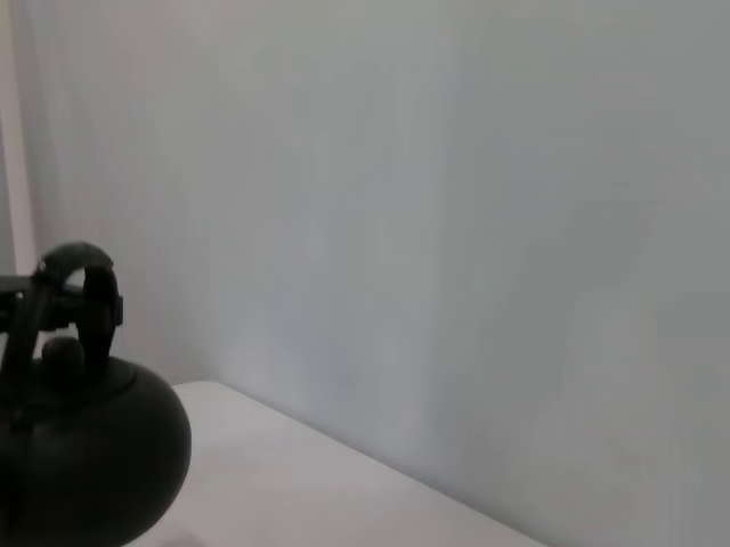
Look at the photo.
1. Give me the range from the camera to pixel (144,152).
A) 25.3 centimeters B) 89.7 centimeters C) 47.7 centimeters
B
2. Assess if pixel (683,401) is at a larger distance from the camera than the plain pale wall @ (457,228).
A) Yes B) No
B
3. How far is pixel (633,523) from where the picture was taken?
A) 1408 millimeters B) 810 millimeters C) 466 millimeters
C
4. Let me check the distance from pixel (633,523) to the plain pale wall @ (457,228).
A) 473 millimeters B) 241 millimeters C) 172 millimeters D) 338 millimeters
B
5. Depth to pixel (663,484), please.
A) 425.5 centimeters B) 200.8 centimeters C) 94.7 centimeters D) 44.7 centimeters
D
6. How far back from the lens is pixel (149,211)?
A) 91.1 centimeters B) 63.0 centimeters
A
